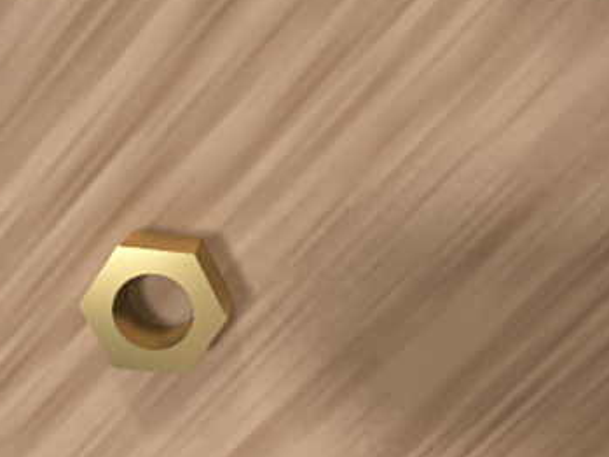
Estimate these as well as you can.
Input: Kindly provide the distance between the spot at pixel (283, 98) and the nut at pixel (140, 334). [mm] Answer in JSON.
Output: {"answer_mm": 71}
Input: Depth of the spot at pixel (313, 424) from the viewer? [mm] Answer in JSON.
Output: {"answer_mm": 207}
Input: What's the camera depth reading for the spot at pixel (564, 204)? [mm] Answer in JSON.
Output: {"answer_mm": 192}
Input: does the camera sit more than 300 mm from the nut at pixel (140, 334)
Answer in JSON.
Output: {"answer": false}
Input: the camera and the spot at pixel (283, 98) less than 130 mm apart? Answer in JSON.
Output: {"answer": false}
